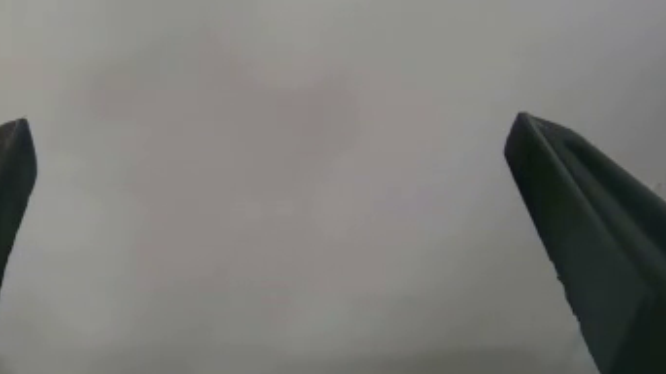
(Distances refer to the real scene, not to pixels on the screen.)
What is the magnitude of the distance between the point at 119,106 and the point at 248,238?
10.8 centimetres

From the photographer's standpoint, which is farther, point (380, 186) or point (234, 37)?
point (380, 186)

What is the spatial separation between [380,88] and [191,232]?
0.122 metres

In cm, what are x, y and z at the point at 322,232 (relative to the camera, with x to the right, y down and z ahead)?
(-0.7, 2.4, 33.9)

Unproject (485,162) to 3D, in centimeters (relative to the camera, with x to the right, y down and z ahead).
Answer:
(7.2, -1.2, 32.2)

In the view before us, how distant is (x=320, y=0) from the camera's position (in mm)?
239

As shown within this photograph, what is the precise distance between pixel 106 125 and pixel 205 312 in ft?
0.507

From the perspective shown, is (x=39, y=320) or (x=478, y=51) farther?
(x=39, y=320)

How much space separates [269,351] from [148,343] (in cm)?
8.0

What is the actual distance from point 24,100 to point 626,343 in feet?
0.747

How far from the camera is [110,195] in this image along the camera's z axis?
0.953 ft

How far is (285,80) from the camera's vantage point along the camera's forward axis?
0.862 feet

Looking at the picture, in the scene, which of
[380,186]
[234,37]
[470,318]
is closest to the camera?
[234,37]

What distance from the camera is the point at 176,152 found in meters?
0.280

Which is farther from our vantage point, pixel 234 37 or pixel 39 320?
pixel 39 320

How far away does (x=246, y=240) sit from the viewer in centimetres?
33.3

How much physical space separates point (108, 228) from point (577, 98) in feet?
0.755

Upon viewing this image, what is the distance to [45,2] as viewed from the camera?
215 mm

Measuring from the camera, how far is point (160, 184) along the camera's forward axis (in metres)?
0.292

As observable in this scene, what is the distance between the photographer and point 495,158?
0.322 metres

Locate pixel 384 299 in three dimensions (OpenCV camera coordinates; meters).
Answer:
(0.029, 0.068, 0.397)

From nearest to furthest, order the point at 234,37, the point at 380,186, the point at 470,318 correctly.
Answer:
1. the point at 234,37
2. the point at 380,186
3. the point at 470,318

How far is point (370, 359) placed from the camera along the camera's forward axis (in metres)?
0.450
